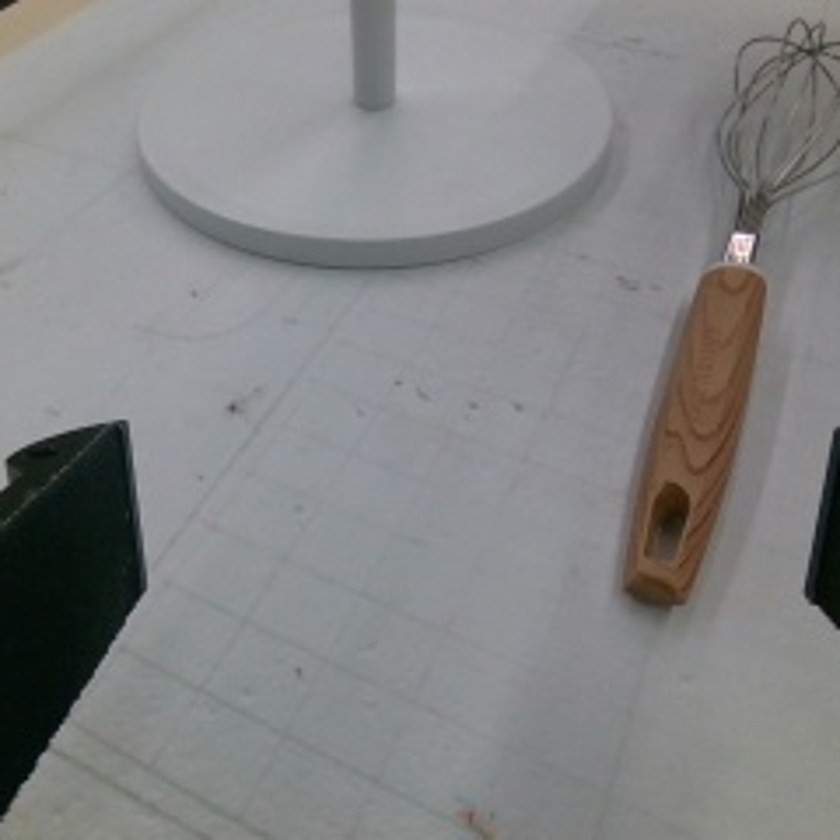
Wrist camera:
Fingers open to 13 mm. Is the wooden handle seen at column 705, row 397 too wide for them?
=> Yes
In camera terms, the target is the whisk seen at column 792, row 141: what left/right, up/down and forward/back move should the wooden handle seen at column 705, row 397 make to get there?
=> Right by 90 mm, then up by 120 mm, then forward by 124 mm
